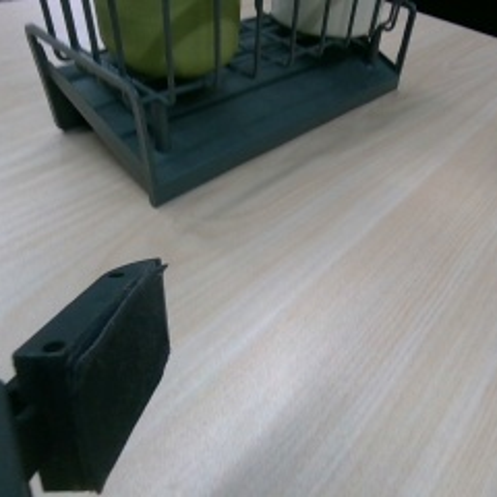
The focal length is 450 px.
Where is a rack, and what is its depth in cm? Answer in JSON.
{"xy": [181, 127], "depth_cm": 24.1}
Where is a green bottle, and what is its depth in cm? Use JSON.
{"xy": [150, 59], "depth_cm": 21.0}
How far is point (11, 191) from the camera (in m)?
0.220
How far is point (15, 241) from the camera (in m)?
0.197
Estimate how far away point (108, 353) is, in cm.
7.3
